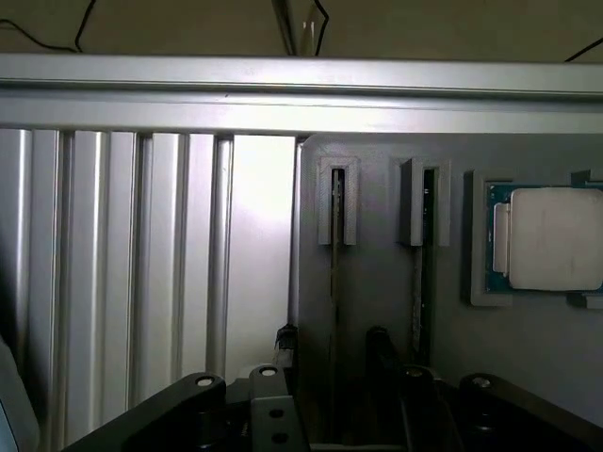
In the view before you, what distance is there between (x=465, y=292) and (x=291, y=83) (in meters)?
0.12

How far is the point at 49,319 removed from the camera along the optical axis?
7.24 inches

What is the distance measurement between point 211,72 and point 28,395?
0.605 ft

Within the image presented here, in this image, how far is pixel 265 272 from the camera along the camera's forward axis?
7.00 inches

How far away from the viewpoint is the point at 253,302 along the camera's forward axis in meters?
0.18

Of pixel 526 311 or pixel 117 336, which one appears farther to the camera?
pixel 117 336

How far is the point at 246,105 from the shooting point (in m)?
0.18

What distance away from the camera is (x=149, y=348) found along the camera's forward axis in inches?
7.20

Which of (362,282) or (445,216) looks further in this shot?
(362,282)

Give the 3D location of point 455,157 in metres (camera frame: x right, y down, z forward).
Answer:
(0.068, -0.032, 0.163)

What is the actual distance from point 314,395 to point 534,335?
0.10 meters

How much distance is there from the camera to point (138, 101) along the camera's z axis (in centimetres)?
18.3

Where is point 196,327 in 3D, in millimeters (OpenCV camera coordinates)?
(-51, 47, 181)

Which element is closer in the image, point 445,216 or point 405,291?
point 445,216

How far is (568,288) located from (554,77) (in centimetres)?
9.6

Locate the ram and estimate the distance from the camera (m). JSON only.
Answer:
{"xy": [334, 283], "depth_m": 0.162}

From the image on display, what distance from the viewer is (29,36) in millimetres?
1080

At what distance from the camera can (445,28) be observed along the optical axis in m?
1.01

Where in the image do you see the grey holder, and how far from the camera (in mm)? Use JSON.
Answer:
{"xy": [350, 212], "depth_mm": 145}
